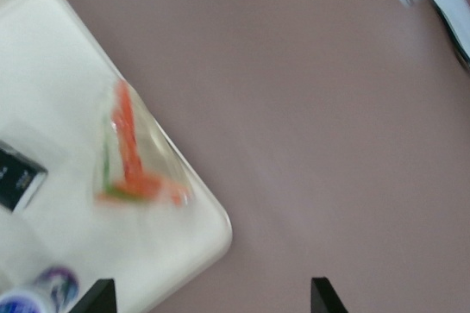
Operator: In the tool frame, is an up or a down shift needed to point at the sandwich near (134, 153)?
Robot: up
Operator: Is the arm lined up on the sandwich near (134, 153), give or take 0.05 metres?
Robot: no
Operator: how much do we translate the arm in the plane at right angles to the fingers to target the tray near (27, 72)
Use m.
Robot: left: 0.237, then up: 0.132
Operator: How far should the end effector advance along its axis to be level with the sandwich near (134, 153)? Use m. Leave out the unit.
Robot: 0.236
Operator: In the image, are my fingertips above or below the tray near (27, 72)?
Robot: below
